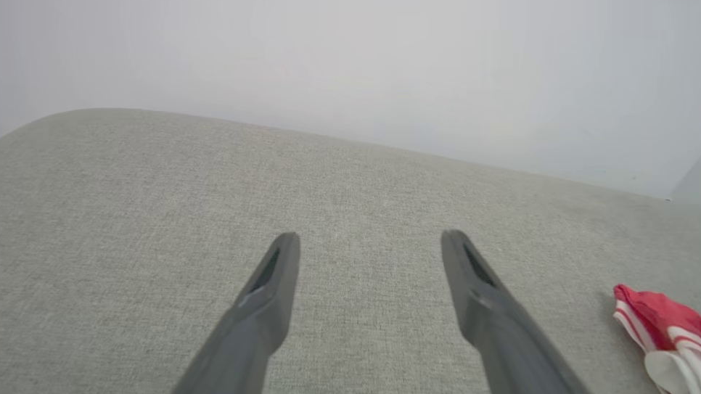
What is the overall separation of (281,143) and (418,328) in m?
0.25

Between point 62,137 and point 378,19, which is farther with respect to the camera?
point 378,19

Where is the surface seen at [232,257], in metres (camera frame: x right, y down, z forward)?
(-0.076, 0.039, 0.237)

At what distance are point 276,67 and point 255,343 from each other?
49.8cm

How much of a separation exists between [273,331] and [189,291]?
154mm

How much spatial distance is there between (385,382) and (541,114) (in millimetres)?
535

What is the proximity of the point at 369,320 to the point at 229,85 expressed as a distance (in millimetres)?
437

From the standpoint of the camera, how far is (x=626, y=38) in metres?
0.50

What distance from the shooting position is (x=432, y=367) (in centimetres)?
19.5

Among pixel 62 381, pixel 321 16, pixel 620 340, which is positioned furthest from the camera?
pixel 321 16

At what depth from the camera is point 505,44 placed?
50.1cm

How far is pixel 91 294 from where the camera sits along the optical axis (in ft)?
0.68

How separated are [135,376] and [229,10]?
44.9 centimetres

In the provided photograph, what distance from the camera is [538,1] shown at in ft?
1.53

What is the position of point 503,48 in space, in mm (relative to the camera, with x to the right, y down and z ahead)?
(223, -219, 505)

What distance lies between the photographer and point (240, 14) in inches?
18.66

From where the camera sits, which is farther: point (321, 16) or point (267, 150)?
point (321, 16)

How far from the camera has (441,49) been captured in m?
0.50

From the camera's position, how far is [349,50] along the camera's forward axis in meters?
0.50

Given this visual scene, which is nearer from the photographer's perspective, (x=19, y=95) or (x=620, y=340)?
(x=620, y=340)

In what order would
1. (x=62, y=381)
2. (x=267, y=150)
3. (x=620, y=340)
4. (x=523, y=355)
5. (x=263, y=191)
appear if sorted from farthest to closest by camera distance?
(x=267, y=150)
(x=263, y=191)
(x=620, y=340)
(x=62, y=381)
(x=523, y=355)

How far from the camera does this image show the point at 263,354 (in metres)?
0.08

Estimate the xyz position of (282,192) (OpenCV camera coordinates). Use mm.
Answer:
(-57, -4, 302)
